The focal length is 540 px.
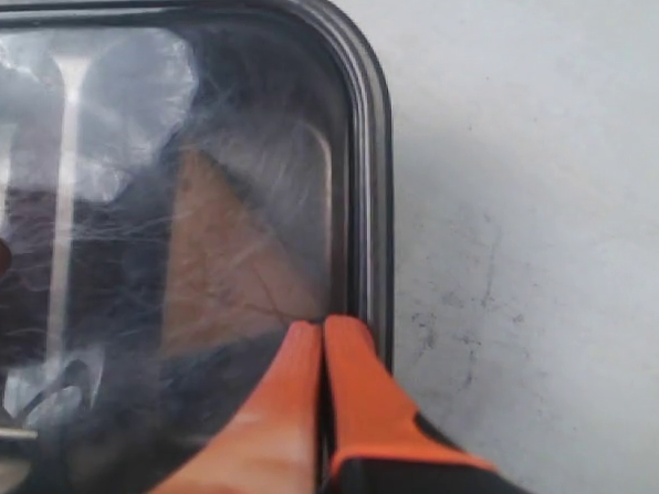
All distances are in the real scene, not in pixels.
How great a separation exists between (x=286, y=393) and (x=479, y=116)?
136 mm

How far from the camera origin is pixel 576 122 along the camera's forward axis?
18.5cm

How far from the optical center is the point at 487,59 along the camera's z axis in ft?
0.623

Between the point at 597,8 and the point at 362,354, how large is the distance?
15.9 cm

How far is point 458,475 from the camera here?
2.58 inches

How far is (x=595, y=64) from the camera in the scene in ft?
0.608

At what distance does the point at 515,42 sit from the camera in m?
0.189

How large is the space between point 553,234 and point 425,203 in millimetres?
43

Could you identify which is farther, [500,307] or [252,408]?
[500,307]

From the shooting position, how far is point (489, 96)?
0.620ft

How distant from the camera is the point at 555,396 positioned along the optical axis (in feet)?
0.588

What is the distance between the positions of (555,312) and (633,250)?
0.032 m

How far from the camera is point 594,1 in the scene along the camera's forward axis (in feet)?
0.613

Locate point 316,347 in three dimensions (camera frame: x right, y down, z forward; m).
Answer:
(-0.002, 0.019, 0.103)

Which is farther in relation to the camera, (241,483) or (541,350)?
(541,350)

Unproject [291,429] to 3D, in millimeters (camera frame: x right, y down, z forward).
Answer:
(-5, 25, 78)

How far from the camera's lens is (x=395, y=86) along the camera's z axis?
0.193 meters

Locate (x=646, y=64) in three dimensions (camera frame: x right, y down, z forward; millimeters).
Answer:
(106, -61, 183)

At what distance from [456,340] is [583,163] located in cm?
7.3

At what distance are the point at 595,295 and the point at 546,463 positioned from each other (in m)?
0.055

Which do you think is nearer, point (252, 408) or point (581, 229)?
point (252, 408)
